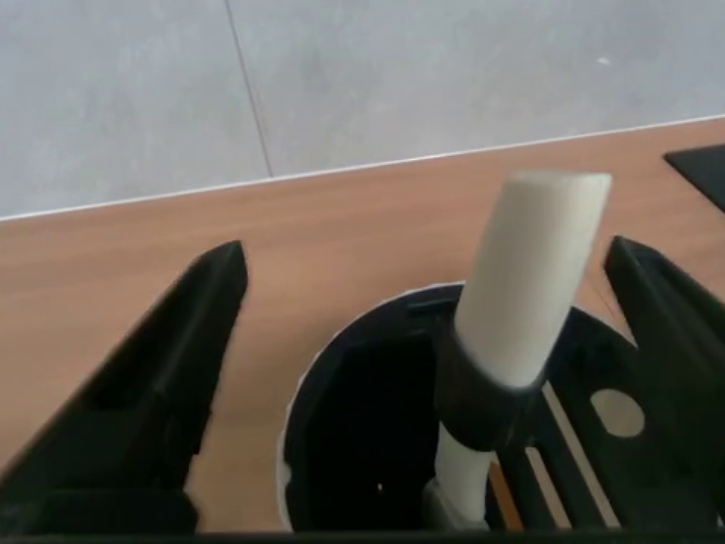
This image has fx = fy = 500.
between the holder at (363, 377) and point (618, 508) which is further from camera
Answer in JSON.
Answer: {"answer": "holder at (363, 377)"}
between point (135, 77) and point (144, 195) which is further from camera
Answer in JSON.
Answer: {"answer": "point (144, 195)"}
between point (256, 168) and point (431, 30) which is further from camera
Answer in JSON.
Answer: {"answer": "point (256, 168)"}
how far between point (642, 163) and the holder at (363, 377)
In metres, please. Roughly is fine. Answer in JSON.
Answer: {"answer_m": 0.64}
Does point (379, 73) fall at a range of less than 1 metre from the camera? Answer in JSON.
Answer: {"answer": true}
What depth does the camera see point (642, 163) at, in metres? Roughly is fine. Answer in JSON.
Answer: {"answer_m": 0.66}
